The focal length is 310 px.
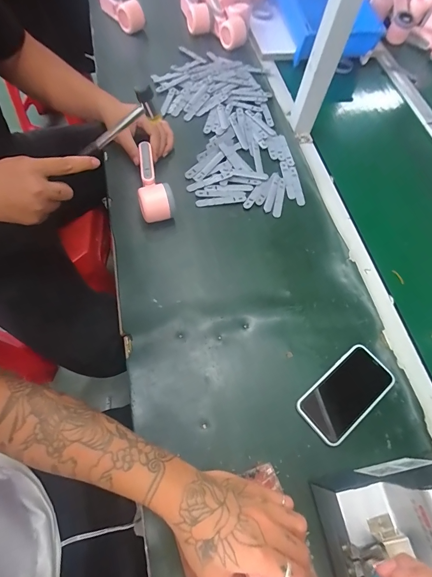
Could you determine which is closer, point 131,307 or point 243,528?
point 243,528

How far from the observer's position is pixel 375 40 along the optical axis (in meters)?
0.792

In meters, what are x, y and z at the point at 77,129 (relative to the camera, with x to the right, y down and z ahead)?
(-0.343, -0.393, 0.768)

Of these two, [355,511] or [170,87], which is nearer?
[355,511]

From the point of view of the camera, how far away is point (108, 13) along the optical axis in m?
0.769

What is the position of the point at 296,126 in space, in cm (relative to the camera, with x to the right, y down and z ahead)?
(17.2, -34.5, 67.4)

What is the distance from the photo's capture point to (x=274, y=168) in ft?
2.084

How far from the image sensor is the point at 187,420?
417 mm

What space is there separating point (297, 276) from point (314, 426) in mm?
245

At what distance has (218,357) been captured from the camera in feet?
1.515

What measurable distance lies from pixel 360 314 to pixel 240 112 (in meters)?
0.511

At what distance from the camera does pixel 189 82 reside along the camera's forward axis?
2.376ft

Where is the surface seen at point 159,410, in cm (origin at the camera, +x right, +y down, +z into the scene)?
(-7.8, 17.0, 41.6)

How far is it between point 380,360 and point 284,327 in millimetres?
149

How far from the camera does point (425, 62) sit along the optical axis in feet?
3.024

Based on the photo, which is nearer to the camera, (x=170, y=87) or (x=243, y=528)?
(x=243, y=528)

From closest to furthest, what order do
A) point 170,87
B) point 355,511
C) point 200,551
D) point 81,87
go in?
point 200,551 < point 355,511 < point 81,87 < point 170,87

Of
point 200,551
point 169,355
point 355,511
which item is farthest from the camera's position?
point 169,355

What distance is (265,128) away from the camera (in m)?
0.684

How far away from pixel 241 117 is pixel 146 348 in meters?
0.548

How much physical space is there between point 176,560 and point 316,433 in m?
0.231

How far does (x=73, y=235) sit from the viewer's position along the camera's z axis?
73.9 cm

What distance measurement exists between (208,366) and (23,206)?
339 mm
